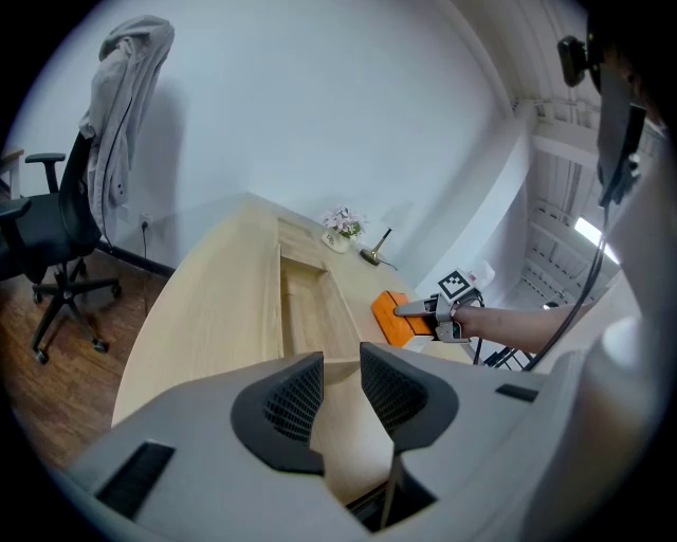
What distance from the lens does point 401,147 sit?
2.664 ft

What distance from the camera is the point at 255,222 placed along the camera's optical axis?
0.491 meters

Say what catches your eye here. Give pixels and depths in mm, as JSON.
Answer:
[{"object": "pack", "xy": [386, 317], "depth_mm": 399}, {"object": "container", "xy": [306, 301], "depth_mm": 325}]

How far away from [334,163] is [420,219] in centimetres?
81.5

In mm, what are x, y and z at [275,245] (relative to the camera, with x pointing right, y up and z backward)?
(-131, 50, -308)

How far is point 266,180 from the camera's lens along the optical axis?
0.710 metres

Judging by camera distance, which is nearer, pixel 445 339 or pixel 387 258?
pixel 445 339

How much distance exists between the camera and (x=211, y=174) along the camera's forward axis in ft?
1.938

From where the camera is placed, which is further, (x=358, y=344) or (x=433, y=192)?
(x=433, y=192)

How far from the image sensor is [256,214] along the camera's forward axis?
21.78 inches

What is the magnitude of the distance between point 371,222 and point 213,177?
0.971 meters

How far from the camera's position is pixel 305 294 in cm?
33.7

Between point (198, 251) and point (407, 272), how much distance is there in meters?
1.417

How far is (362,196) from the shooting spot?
0.928m

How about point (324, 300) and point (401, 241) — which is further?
point (401, 241)

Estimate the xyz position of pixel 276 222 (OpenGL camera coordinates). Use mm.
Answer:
(-174, 129, -412)

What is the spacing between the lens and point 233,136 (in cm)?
53.3

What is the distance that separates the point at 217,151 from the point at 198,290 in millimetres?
780
